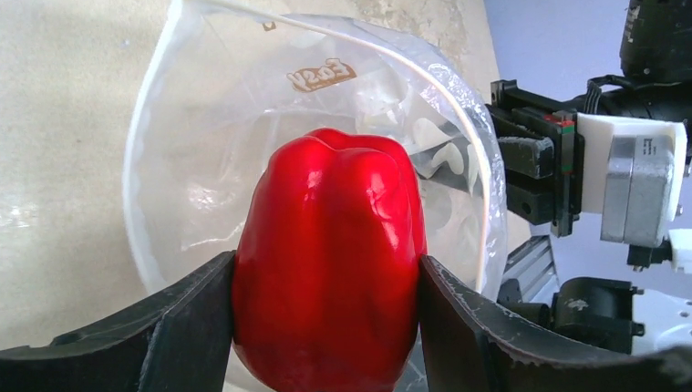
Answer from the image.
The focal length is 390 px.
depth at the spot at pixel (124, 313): 9 centimeters
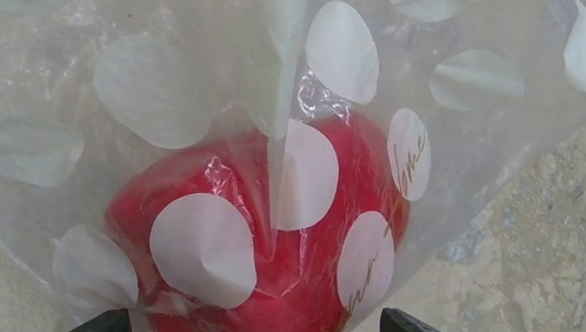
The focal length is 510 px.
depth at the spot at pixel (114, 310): 13 centimeters
